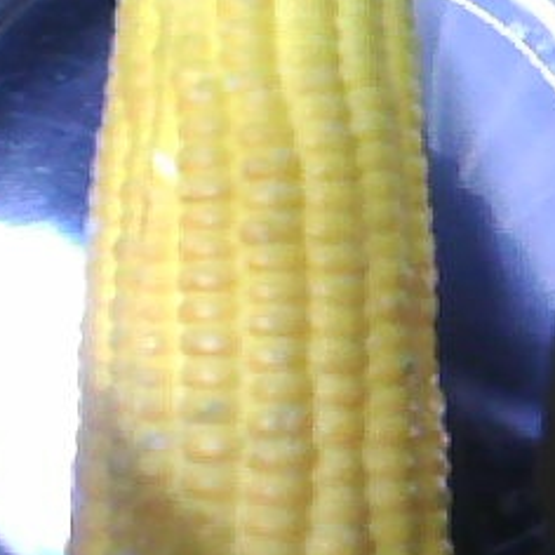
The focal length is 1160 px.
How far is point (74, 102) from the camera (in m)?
0.205
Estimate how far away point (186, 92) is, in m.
0.152
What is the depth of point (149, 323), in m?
0.144
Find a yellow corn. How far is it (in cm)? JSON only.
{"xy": [264, 292], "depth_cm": 14.3}
